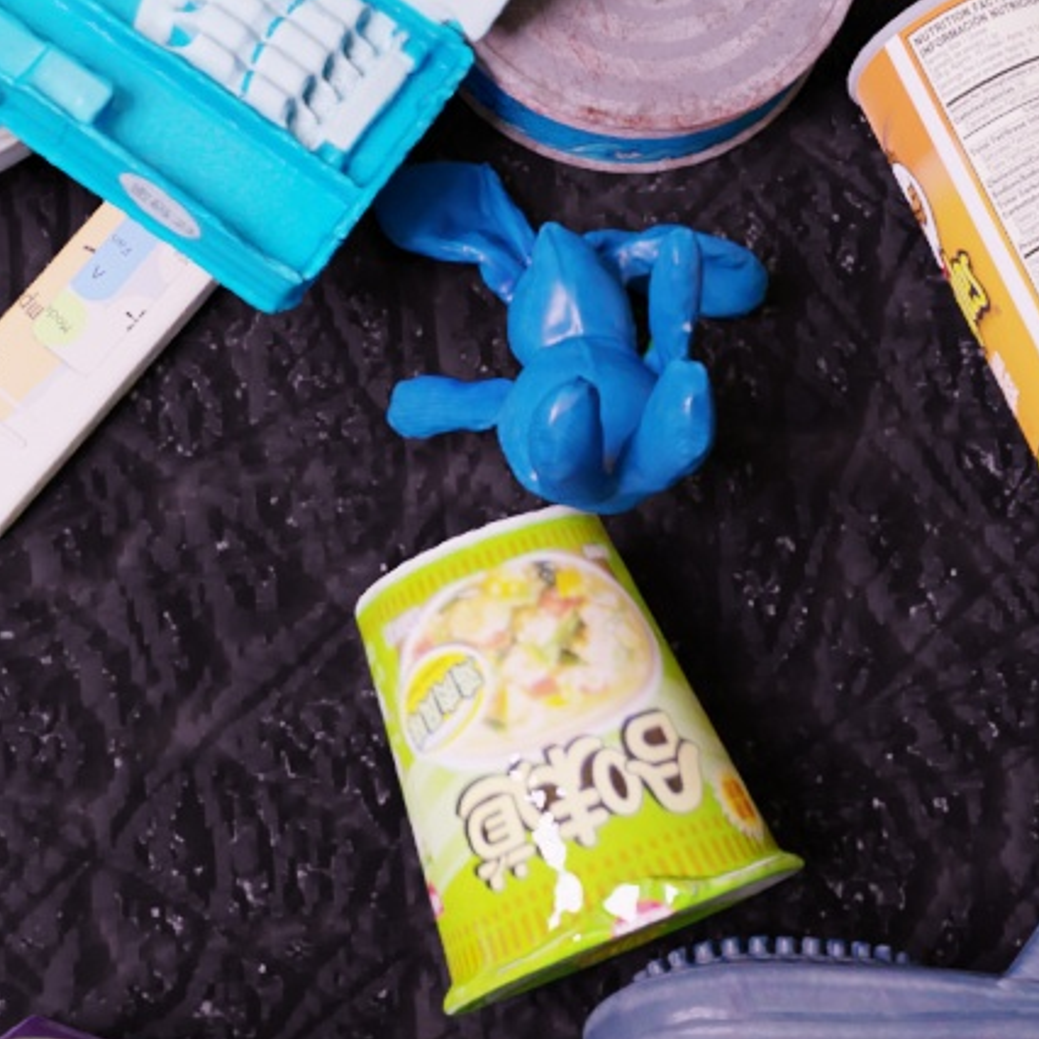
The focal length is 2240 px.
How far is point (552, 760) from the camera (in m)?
0.53
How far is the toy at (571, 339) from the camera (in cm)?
59.0
